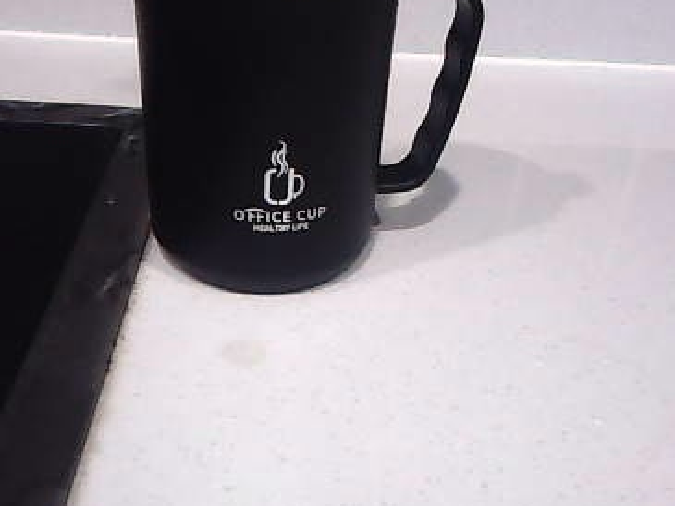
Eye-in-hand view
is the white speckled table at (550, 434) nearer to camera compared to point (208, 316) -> yes
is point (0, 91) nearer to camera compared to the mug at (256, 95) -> no
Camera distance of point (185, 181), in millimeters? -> It's about 281 mm away.
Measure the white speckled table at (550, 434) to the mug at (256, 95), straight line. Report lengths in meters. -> It's about 0.134 m.
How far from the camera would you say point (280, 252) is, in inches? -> The depth is 11.3 in.
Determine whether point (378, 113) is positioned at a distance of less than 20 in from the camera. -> yes
